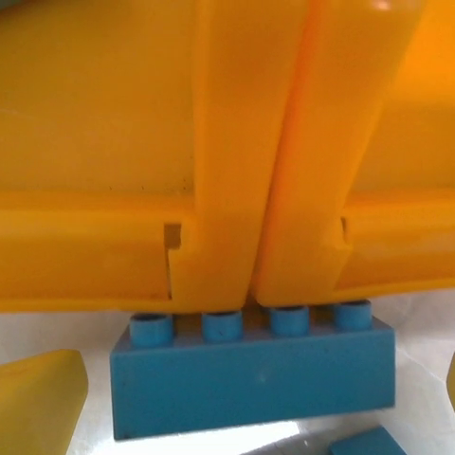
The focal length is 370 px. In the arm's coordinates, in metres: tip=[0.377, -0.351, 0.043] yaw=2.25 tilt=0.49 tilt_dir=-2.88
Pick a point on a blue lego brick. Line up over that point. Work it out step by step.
Blue lego brick: at (250, 378)
Where the gripper would land: (266, 369)
Error right in the picture ≈ -0.007 m
Error up in the picture ≈ 0.003 m
Picture right, in the arm's axes = (cos(yaw), sin(yaw)) = (cos(2.25), sin(2.25)) = (-0.628, 0.778)
Picture up, in the arm's axes = (-sin(yaw), cos(yaw)) = (-0.778, -0.628)
Move = error right × picture right + error up × picture up = -0.007 × (-0.628, 0.778) + 0.003 × (-0.778, -0.628) = (0.002, -0.007) m
Target = tip + move = (0.377, -0.351) + (0.002, -0.007) = (0.379, -0.358) m
Distance to move = √(0.002² + (-0.007)²) = 0.007 m
Lined up to begin with (within 0.02 m)? 0.007 < 0.02, so yes
